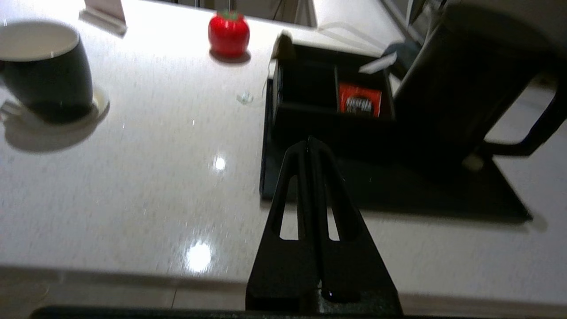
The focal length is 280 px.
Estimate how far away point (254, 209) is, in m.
0.323
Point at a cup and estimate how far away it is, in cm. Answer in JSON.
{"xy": [42, 71], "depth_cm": 29.6}
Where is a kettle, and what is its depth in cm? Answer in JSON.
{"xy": [469, 79], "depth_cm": 31.8}
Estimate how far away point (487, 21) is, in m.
0.314
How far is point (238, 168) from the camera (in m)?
0.359
